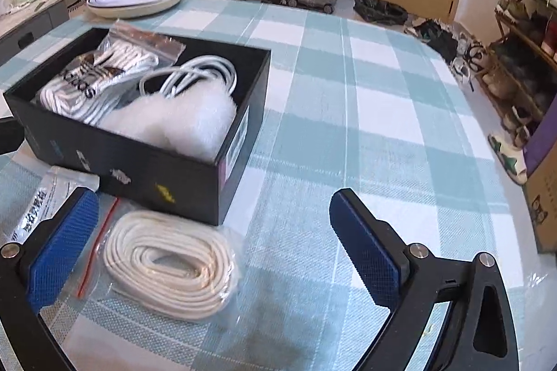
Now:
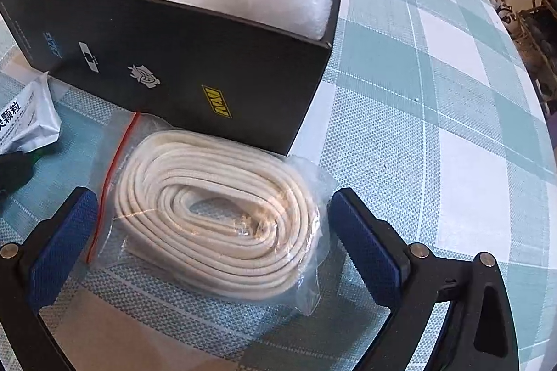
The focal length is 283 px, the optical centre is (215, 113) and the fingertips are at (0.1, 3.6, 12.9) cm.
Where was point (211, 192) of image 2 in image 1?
[165, 250]
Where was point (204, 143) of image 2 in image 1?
[161, 219]
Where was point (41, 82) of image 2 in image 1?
[52, 174]
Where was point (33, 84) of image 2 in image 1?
[47, 177]
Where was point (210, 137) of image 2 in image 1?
[165, 215]
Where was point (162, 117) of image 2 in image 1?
[135, 201]
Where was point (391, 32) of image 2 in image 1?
[323, 116]
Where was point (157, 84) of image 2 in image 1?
[129, 181]
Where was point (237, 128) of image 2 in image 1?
[182, 209]
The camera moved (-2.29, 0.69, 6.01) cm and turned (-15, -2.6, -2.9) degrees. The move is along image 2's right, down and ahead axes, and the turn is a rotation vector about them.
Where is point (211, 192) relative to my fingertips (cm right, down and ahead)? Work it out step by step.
In image 1: (165, 250)
Lens distortion: too large to triangulate
Depth by eye ≈ 9.9 cm
Right of the camera = (x - centre x) · depth / focal length = (211 - 215) · 9.9 / 283 = -0.1 cm
Down from the camera = (y - centre y) · depth / focal length = (192 - 113) · 9.9 / 283 = 2.8 cm
Offset = (right, down, depth) - fingertips = (-0.1, 2.8, 9.9) - (0.1, 3.6, 12.9) = (-0.2, -0.8, -3.0) cm
Is that point where the fingertips would close? maybe
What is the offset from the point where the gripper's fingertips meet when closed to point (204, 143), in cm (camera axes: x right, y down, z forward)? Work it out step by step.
In image 1: (161, 219)
Lens distortion: too large to triangulate
Depth by eye ≈ 11.5 cm
Right of the camera = (x - centre x) · depth / focal length = (204 - 215) · 11.5 / 283 = -0.4 cm
Down from the camera = (y - centre y) · depth / focal length = (143 - 113) · 11.5 / 283 = 1.2 cm
Offset = (right, down, depth) - fingertips = (-0.4, 1.2, 11.5) - (0.1, 3.6, 12.9) = (-0.5, -2.4, -1.4) cm
Is that point where the fingertips would close? no
